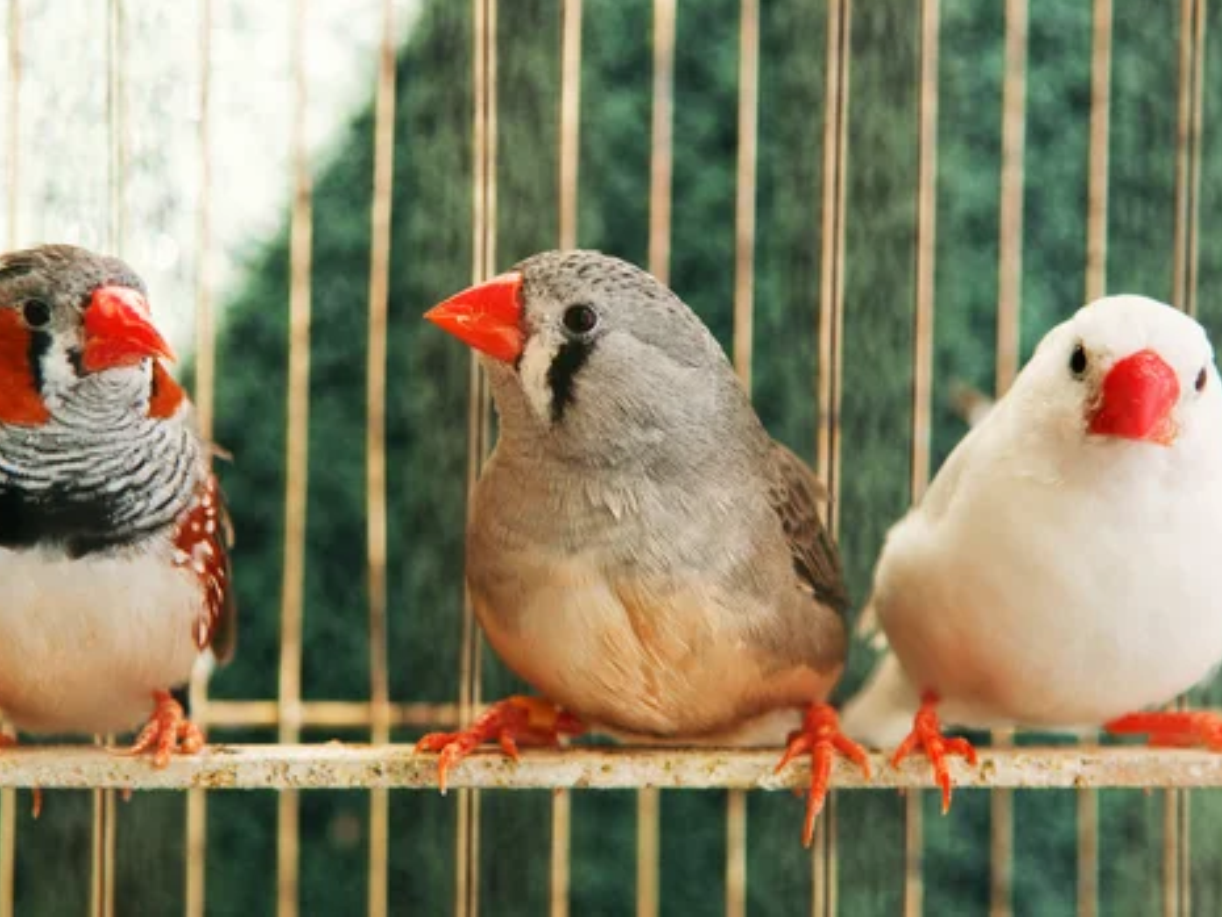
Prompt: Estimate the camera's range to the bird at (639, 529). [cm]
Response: 34.0 cm

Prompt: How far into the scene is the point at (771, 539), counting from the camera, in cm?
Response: 35.1 cm

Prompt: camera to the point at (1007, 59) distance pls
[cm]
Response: 43.4 cm

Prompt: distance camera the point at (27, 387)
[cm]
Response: 33.4 cm

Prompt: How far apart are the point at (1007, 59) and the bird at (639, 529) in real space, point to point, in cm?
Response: 13.4 cm

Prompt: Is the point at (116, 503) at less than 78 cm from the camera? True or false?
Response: true

